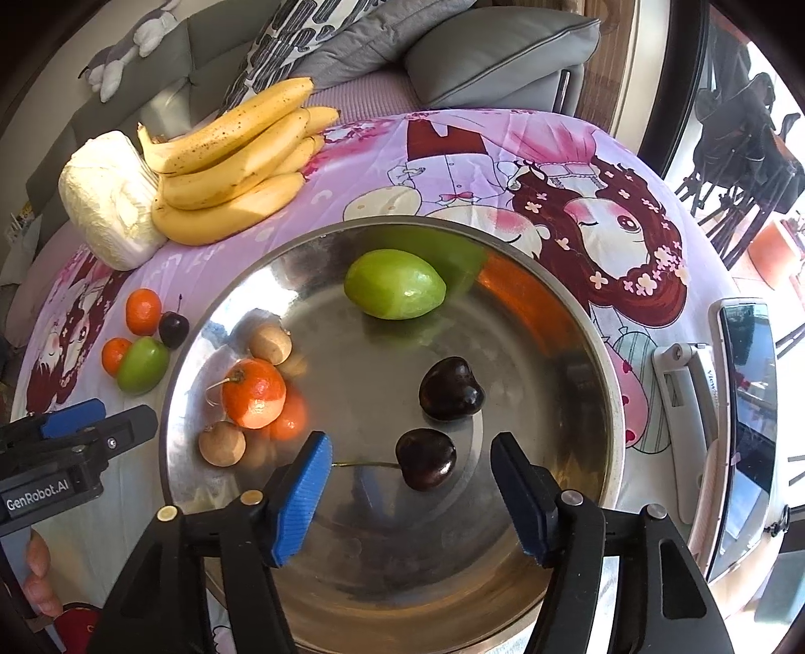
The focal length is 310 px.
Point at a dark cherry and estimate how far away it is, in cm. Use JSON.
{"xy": [426, 453], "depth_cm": 12.5}
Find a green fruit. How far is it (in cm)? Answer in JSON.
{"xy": [392, 284], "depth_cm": 15.4}
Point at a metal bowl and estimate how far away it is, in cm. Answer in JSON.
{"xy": [395, 568], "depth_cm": 12.1}
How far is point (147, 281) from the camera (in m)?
0.224
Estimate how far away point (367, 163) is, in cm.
25.7
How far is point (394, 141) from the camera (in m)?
0.274
